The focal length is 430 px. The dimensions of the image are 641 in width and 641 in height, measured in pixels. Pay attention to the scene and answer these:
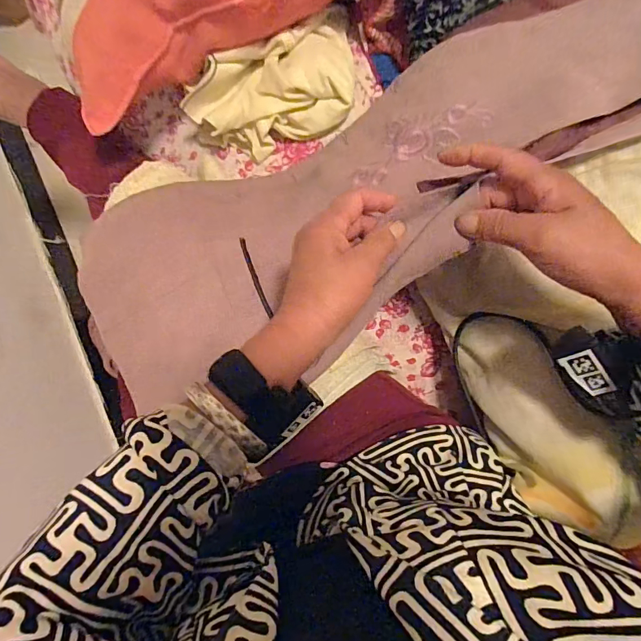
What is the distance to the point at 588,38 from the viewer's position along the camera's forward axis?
34.9 cm

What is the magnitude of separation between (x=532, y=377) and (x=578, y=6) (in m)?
0.313

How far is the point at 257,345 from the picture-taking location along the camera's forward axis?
0.278 meters

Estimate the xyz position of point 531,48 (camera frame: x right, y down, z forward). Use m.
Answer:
(0.178, -0.229, 0.361)

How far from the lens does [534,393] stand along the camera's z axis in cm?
38.2

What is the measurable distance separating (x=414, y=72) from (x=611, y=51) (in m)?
0.164

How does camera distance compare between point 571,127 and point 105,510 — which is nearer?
point 105,510

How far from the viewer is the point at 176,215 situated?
450mm

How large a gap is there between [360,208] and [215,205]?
212 millimetres

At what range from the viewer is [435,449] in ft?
1.240

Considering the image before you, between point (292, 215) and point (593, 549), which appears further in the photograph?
point (292, 215)

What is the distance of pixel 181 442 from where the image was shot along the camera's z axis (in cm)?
24.7

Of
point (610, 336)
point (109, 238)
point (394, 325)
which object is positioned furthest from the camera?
point (394, 325)

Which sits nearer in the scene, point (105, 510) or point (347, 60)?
point (105, 510)

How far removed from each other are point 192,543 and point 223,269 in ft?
0.784

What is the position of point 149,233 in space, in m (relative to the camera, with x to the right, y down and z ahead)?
(-0.175, -0.089, 0.437)

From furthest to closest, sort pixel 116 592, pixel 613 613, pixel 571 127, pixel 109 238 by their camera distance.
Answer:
pixel 109 238
pixel 571 127
pixel 116 592
pixel 613 613

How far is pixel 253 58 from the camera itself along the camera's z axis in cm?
47.9

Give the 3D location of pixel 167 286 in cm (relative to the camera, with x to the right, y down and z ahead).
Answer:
(-14.4, -3.2, 40.4)

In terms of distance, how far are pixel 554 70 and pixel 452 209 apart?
6.36 inches

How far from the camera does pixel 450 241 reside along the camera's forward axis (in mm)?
322

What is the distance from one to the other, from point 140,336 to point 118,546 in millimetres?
211

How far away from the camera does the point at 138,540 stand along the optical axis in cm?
23.1
